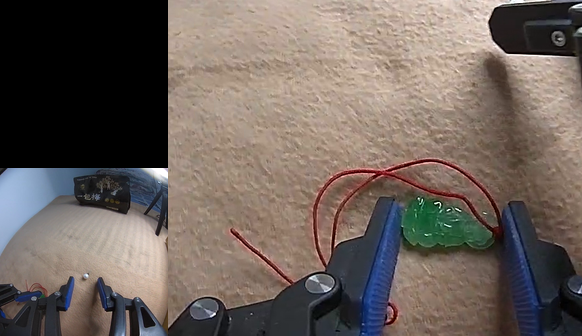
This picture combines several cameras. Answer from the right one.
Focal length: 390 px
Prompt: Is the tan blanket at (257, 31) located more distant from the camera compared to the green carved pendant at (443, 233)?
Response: Yep

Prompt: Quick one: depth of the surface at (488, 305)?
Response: 0.114 m or so.

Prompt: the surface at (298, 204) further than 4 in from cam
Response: Yep

